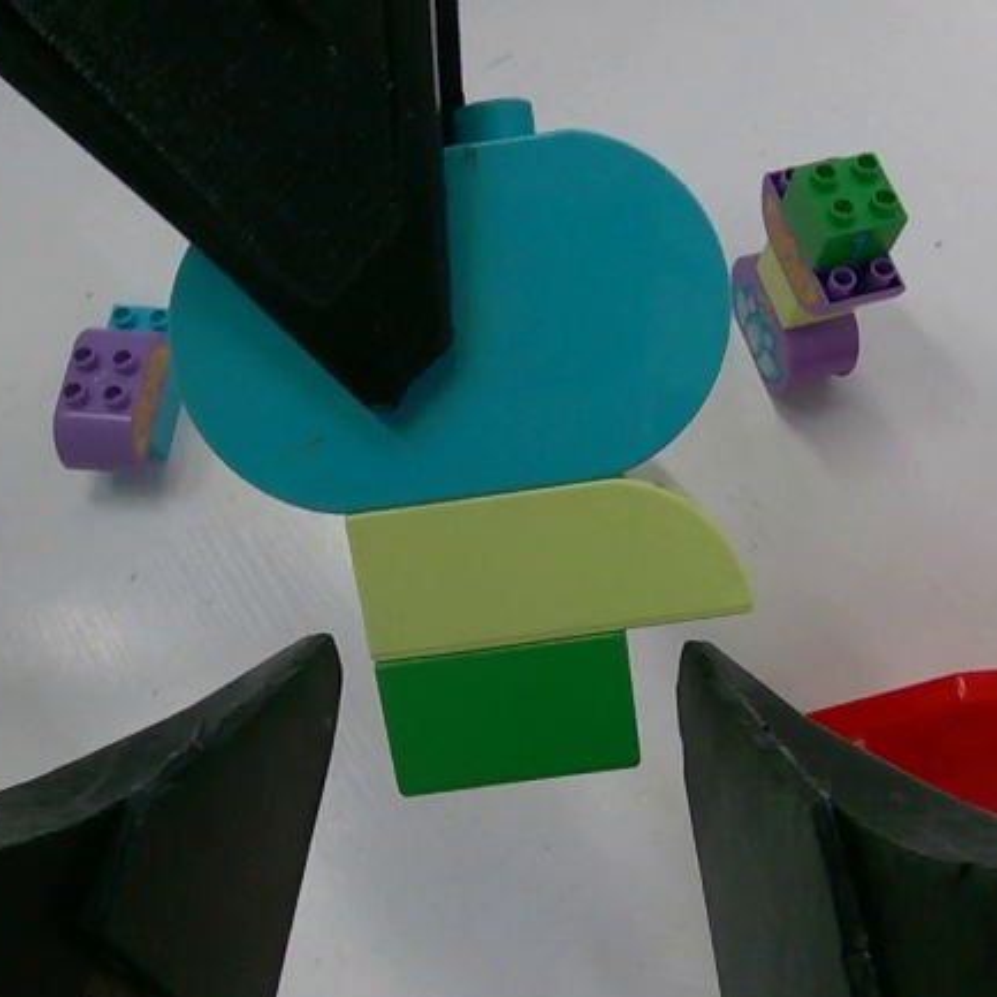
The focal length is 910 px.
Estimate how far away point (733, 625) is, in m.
0.36
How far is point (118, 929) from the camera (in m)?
0.08
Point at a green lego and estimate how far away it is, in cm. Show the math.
Pixel: (843, 208)
Opposite edges: (824, 162), (865, 260)
Apparent size = sqrt((865 - 824)^2 + (260 - 162)^2) = 106 px
Real size: about 3.7 cm
Depth = focal length * real size / apparent size = 910 * 3.7 / 106 = 31.8 cm
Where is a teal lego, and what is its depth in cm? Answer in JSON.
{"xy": [581, 362], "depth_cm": 10.0}
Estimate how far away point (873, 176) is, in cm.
31.6
